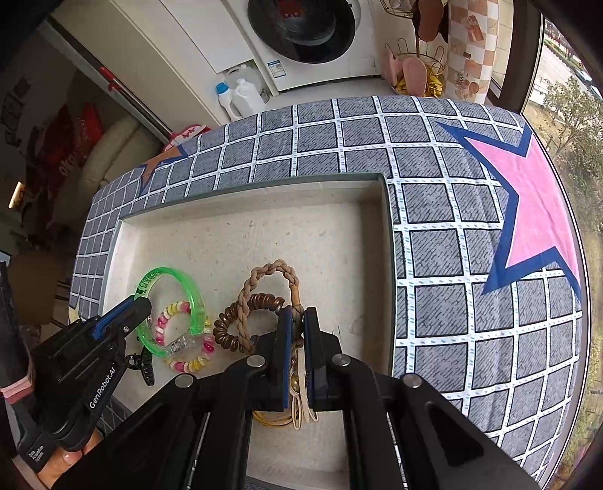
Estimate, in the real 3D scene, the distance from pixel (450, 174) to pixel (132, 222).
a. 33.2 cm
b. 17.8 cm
a
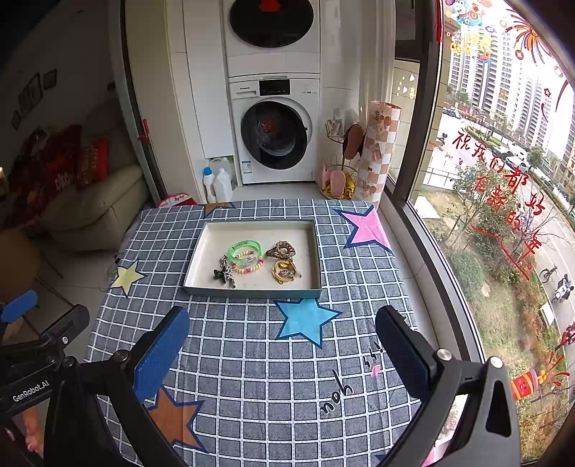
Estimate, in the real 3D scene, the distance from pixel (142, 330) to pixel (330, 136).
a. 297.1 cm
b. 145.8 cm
b
